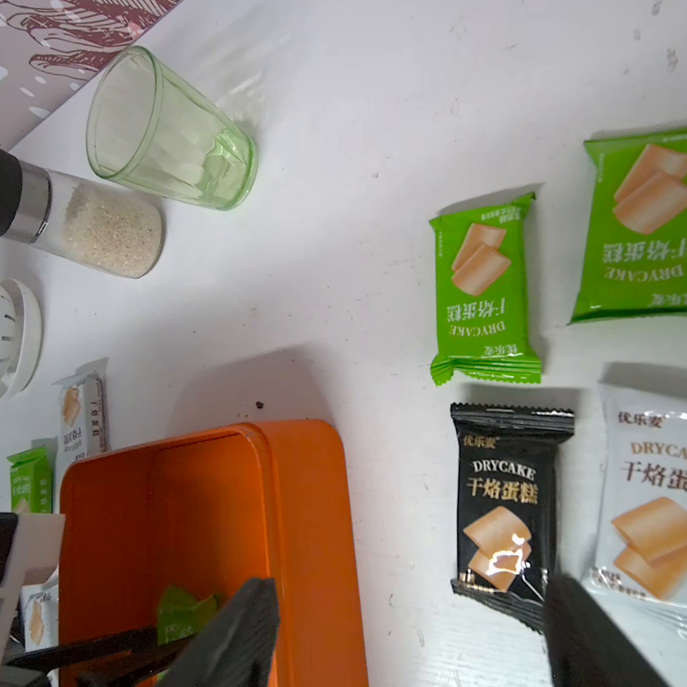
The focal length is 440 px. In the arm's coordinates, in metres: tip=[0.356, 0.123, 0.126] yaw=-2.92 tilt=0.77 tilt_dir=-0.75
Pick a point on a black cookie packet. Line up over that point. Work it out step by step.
Black cookie packet: pixel (510, 439)
Going straight down, the gripper lands at: (522, 516)
Gap right in the image ≈ -0.005 m
Gap up in the image ≈ 0.030 m
Image right, in the arm's axes = (cos(yaw), sin(yaw)) = (cos(-2.92), sin(-2.92)) = (-0.976, -0.220)
Image up, in the arm's axes = (-sin(yaw), cos(yaw)) = (0.220, -0.976)
Move = gap right · image right + gap up · image up = -0.005 · (-0.976, -0.220) + 0.030 · (0.220, -0.976) = (0.011, -0.028) m
Goal = tip + move = (0.356, 0.123) + (0.011, -0.028) = (0.367, 0.095) m
Length of the move = √(0.011² + (-0.028)²) = 0.030 m
Lined up before moving (within 0.02 m)? 0.030 ≥ 0.02, so no
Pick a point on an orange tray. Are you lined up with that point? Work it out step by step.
Orange tray: pixel (220, 506)
Going straight down, the gripper lands at: (522, 516)
Gap right in the image ≈ -0.202 m
Gap up in the image ≈ -0.017 m, ignoring height (the point only appears above the landing spot because of the viewpoint)
Image right, in the arm's axes = (cos(yaw), sin(yaw)) = (cos(-2.92), sin(-2.92)) = (-0.976, -0.220)
Image up, in the arm's axes = (-sin(yaw), cos(yaw)) = (0.220, -0.976)
Move = gap right · image right + gap up · image up = -0.202 · (-0.976, -0.220) + (-0.017) · (0.220, -0.976) = (0.193, 0.061) m
Goal = tip + move = (0.356, 0.123) + (0.193, 0.061) = (0.549, 0.184) m
Length of the move = √(0.193² + 0.061²) = 0.202 m
Lined up (within 0.02 m)? 0.202 ≥ 0.02, so no
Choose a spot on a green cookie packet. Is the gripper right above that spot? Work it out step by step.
Green cookie packet: pixel (652, 209)
Going straight down, the gripper lands at: (522, 516)
Gap right in the image ≈ 0.056 m
Gap up in the image ≈ 0.115 m
Image right, in the arm's axes = (cos(yaw), sin(yaw)) = (cos(-2.92), sin(-2.92)) = (-0.976, -0.220)
Image up, in the arm's axes = (-sin(yaw), cos(yaw)) = (0.220, -0.976)
Move = gap right · image right + gap up · image up = 0.056 · (-0.976, -0.220) + 0.115 · (0.220, -0.976) = (-0.029, -0.125) m
Goal = tip + move = (0.356, 0.123) + (-0.029, -0.125) = (0.327, -0.002) m
Length of the move = √((-0.029)² + (-0.125)²) = 0.128 m
Lined up (within 0.02 m)? 0.128 ≥ 0.02, so no
